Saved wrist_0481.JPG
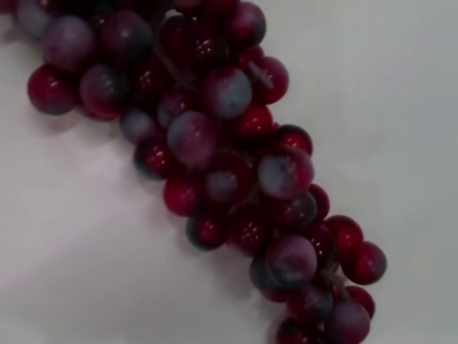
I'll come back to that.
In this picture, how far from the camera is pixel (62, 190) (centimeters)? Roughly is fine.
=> 17 cm
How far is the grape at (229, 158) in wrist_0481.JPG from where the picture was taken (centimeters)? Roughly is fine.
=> 16 cm
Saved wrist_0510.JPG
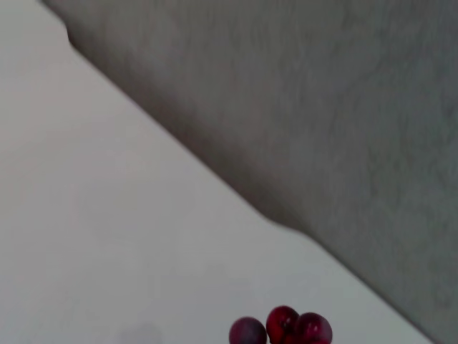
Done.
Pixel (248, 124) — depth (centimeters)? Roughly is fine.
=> 49 cm
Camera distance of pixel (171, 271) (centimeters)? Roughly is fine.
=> 36 cm
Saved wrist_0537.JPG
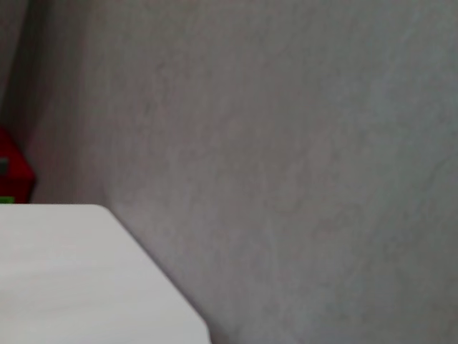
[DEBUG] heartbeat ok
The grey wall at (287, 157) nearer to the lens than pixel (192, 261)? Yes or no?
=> yes
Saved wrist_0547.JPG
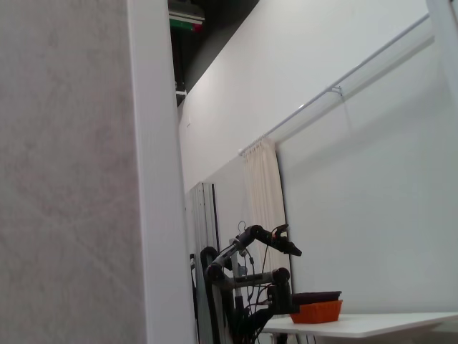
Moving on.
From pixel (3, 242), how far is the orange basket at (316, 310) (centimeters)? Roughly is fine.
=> 209 cm
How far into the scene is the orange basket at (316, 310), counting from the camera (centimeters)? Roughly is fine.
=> 235 cm
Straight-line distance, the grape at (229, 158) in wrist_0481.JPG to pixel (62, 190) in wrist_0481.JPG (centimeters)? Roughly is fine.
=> 7 cm
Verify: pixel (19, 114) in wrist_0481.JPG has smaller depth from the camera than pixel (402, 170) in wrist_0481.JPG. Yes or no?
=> yes
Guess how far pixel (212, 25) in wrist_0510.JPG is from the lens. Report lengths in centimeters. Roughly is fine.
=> 47 cm
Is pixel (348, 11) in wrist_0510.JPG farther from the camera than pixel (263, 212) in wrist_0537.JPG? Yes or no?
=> no
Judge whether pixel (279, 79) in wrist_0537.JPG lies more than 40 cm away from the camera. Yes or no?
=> yes
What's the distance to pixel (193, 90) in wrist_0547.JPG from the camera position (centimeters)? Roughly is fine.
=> 584 cm
